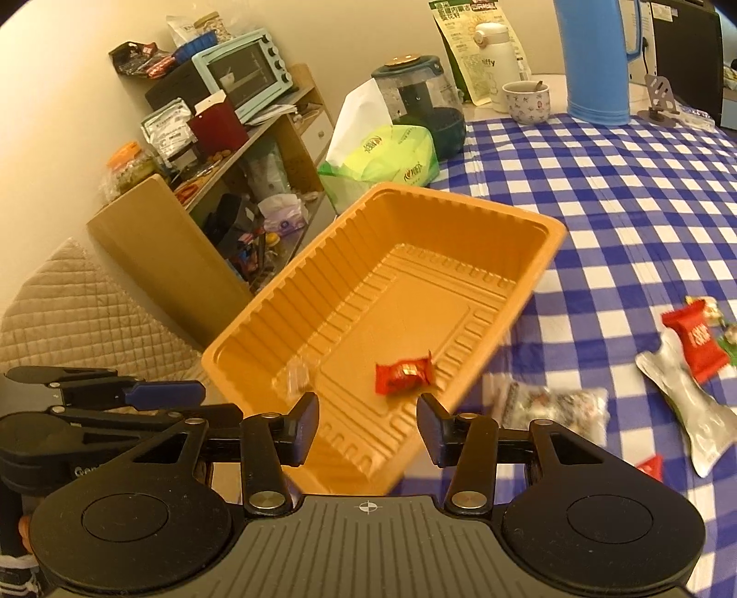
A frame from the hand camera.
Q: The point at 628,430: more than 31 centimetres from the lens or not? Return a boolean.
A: False
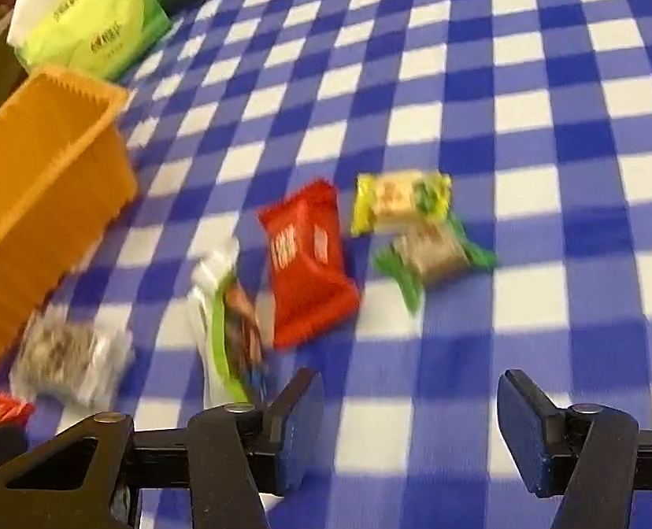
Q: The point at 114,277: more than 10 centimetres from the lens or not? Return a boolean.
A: True
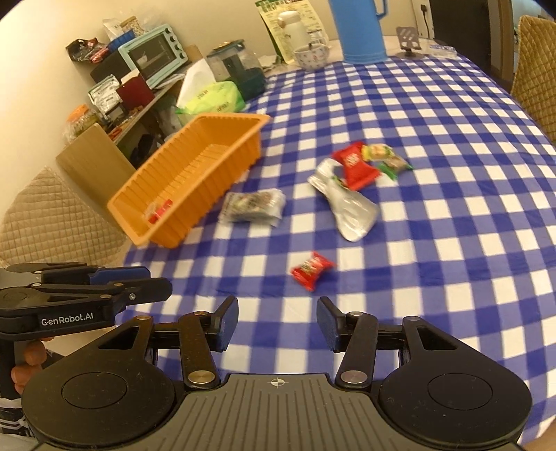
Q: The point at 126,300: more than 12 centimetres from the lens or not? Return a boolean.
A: True
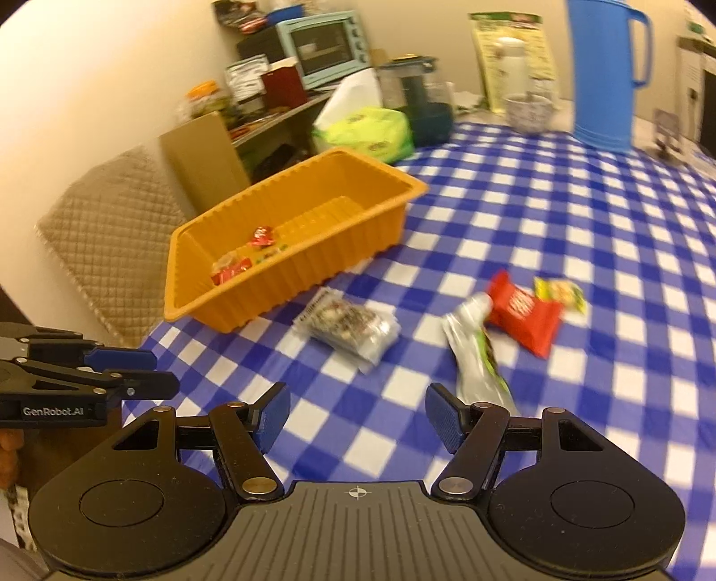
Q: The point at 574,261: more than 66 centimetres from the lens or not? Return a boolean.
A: False
